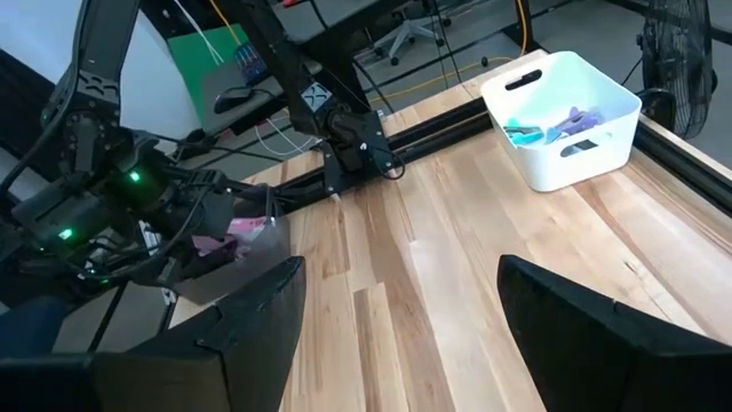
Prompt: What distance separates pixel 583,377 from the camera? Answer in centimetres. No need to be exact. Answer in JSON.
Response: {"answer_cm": 7}

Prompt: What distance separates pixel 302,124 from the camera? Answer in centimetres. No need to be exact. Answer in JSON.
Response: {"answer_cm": 57}

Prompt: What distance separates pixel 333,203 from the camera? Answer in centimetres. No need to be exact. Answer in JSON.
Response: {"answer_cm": 65}

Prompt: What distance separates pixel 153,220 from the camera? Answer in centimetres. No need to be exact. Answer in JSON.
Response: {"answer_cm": 45}

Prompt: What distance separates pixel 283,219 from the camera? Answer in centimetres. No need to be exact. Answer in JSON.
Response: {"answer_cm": 64}

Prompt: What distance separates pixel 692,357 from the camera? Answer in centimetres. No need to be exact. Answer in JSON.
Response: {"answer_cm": 5}

